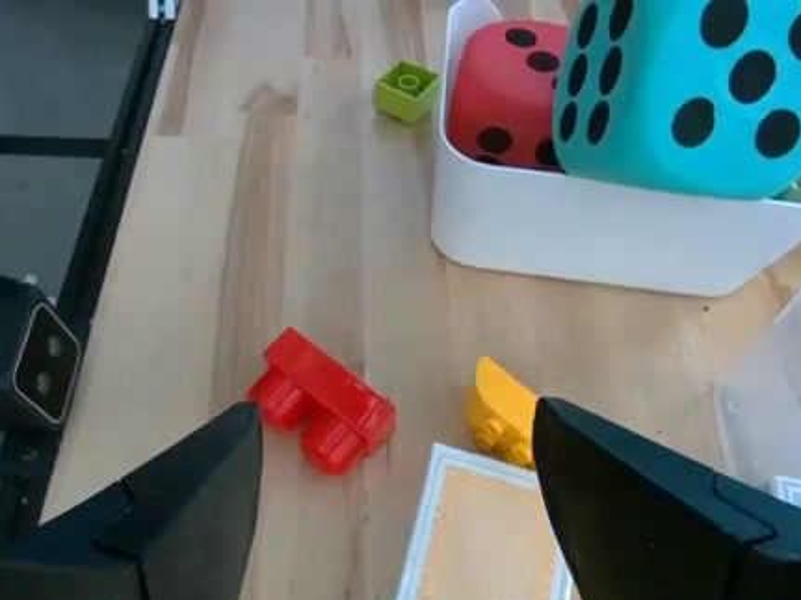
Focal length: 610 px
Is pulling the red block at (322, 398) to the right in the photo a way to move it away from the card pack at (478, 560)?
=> No.
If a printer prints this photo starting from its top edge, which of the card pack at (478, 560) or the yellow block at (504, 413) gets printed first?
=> The yellow block.
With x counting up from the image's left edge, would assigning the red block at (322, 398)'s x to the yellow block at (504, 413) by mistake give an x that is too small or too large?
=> Too small.
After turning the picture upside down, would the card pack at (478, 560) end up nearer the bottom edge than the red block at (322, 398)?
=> No.
